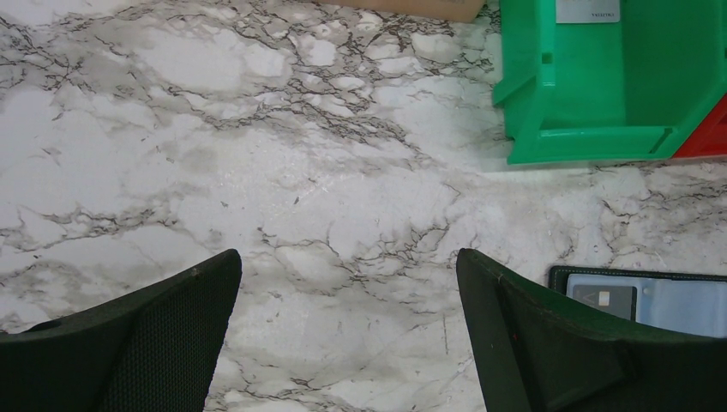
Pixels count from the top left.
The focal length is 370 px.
Where does the grey-looking credit card at [612, 299] sit, left or right, with respect to the gripper?
A. left
B. right
B
From the fingertips, how far forward (along the gripper axis) is the grey-looking credit card at [612, 299]?
A. 3 cm
B. 5 cm
C. 9 cm
D. 1 cm
B
